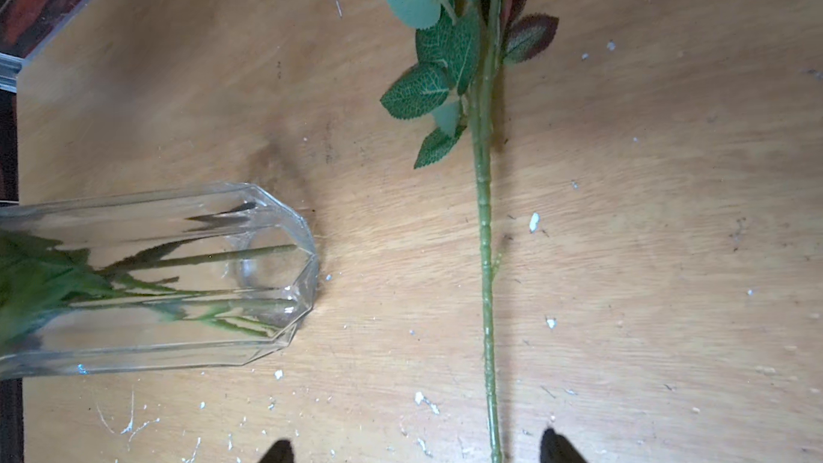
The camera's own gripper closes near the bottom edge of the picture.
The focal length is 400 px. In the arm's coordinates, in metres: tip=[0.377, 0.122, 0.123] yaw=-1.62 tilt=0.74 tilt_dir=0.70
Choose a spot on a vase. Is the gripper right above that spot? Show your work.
Vase: pixel (146, 281)
Where the gripper would land: (537, 357)
Offset right in the image ≈ -0.161 m
Offset up in the image ≈ 0.031 m
Image right, in the arm's axes = (cos(yaw), sin(yaw)) = (cos(-1.62), sin(-1.62)) = (-0.049, -0.999)
Image up, in the arm's axes = (-sin(yaw), cos(yaw)) = (0.999, -0.049)
Move = offset right × image right + offset up × image up = -0.161 × (-0.049, -0.999) + 0.031 × (0.999, -0.049) = (0.039, 0.159) m
New position = tip + move = (0.377, 0.122) + (0.039, 0.159) = (0.416, 0.281) m
Distance to move = √(0.039² + 0.159²) = 0.164 m
Lined up (within 0.02 m)? 0.164 ≥ 0.02, so no
